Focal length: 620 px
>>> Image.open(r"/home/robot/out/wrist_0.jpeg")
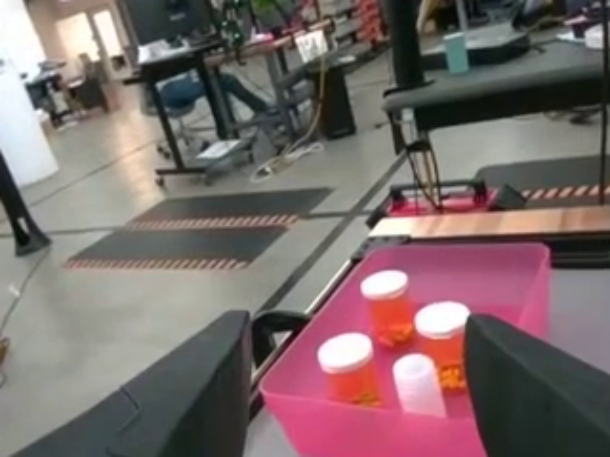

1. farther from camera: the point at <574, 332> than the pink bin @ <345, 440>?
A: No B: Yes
B
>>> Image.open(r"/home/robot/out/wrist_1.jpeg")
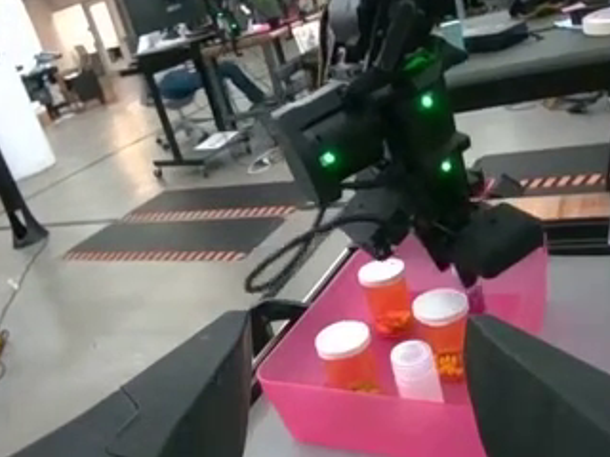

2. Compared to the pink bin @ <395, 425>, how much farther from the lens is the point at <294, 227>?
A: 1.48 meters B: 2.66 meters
B
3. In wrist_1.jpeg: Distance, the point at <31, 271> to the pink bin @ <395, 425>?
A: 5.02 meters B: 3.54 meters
B
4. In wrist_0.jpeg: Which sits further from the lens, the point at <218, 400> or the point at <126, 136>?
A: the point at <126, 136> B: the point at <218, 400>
A
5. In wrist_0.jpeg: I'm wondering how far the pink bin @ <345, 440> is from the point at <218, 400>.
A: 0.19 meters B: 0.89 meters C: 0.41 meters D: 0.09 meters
C
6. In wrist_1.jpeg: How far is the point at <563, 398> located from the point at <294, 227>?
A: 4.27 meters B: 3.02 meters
B
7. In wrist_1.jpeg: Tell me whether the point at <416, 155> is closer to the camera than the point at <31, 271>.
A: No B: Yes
B
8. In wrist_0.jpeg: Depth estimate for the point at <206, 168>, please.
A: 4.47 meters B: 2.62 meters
A
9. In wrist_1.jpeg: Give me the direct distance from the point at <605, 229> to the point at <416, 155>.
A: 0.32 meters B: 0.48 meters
A
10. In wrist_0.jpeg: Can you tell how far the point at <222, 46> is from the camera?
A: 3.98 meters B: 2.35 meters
A
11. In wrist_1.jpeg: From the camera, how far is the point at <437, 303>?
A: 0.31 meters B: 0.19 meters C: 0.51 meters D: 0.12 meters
C
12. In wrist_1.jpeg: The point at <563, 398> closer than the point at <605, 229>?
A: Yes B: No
A
